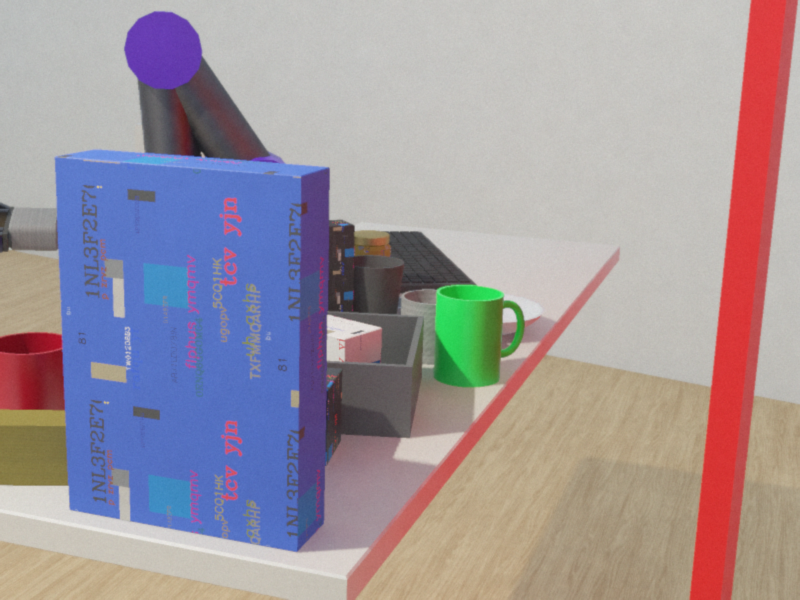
(1) Please identify which of the box at pixel (195, 342) and the mug at pixel (472, 335) is nearest the camera.
Solution: The box.
(2) From where this photo was taken, how far away is point (62, 225)? Roughly is fine.
Solution: Approx. 0.90 metres.
(3) nearer the camera? point (591, 527) or point (47, 413)
Solution: Point (47, 413).
(4) How far back from the lens is point (380, 247)? Roughly is fine.
Solution: Approx. 1.68 metres.
(5) Need the farther of point (173, 406) and point (597, 423) from the camera.
Solution: Point (597, 423).
(6) is point (253, 461) closer than 1.7 metres to the camera
Solution: Yes.
(7) What is the Euclidean distance between point (173, 406) and the mug at pixel (472, 335)? Roughly is fine.
Solution: Approx. 0.47 metres.
(8) From the box at pixel (195, 342), how far is point (62, 225)? Roughly is fine.
Solution: Approx. 0.14 metres.
